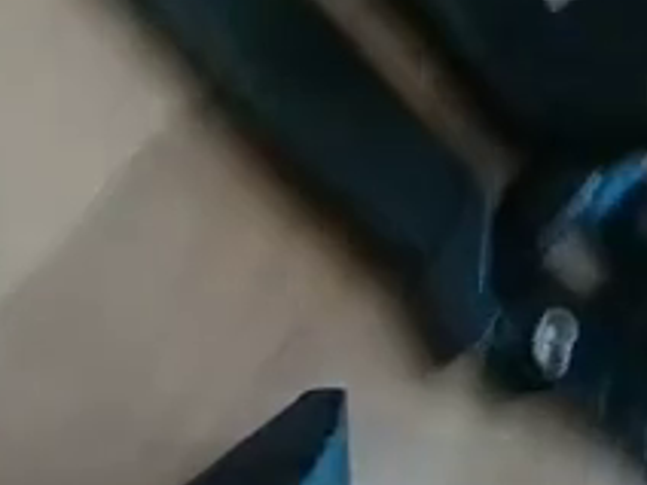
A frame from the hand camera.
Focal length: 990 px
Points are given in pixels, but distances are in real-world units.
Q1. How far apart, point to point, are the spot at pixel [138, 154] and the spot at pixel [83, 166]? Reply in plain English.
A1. The 3D distance between the spot at pixel [138, 154] and the spot at pixel [83, 166] comes to 6 mm.

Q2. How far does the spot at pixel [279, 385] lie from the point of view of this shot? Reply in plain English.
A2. The spot at pixel [279, 385] lies at roughly 110 mm from the camera.

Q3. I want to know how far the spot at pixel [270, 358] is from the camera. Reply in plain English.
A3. From the lens, the spot at pixel [270, 358] is about 111 mm away.

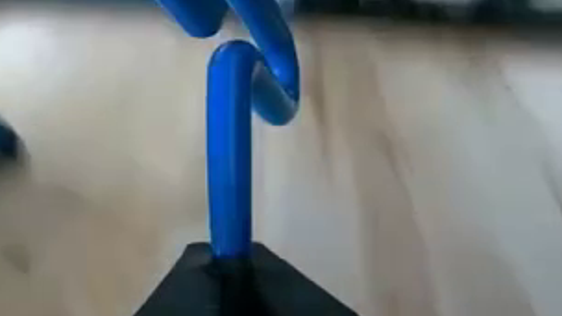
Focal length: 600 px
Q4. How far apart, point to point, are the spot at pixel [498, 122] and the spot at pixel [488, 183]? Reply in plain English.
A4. The 3D distance between the spot at pixel [498, 122] and the spot at pixel [488, 183] comes to 83 mm.

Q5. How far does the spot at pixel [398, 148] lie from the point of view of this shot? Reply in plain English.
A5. The spot at pixel [398, 148] lies at roughly 400 mm from the camera.

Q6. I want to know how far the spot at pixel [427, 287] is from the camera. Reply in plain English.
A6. From the lens, the spot at pixel [427, 287] is about 297 mm away.

